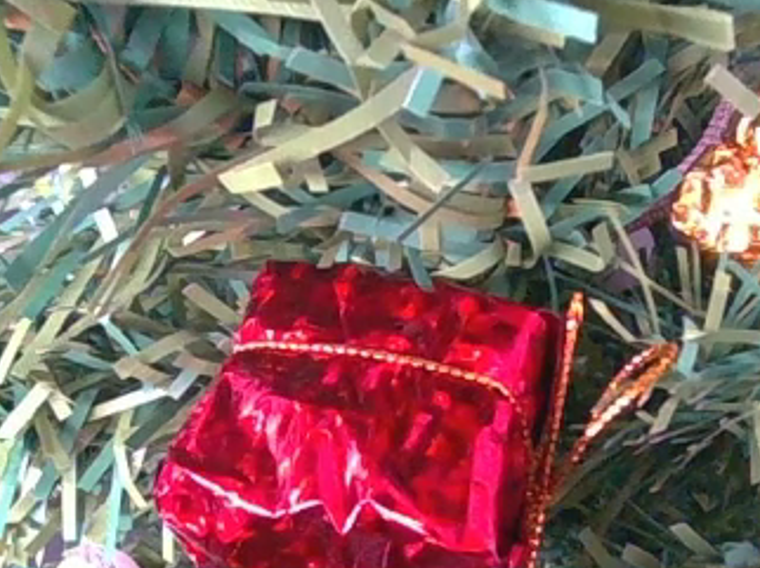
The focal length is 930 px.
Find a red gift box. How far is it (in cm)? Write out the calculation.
Pixel: (350, 477)
Endpoints: (178, 436), (529, 510)
Size in the image = √((529 - 178)² + (510 - 436)²) = 359 px
Physical size ≈ 3.4 cm
Depth = focal length · physical size / size in the image = 930 · 3.4 / 359 = 8.8 cm
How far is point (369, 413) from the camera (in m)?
0.085
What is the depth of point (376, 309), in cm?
9.3
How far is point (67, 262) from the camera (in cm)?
9.4
